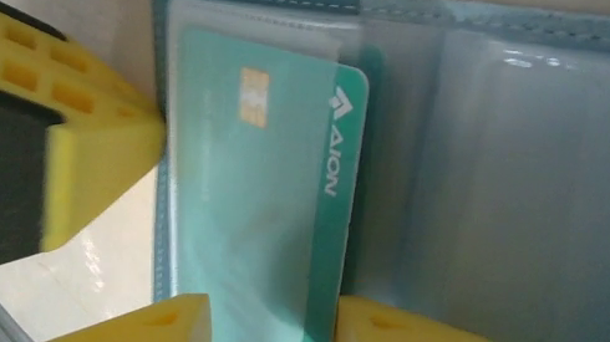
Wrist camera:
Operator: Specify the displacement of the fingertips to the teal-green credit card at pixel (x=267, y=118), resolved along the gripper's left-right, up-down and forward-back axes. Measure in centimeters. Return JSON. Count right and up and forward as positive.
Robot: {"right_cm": -0.1, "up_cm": 3.2, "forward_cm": 2.2}
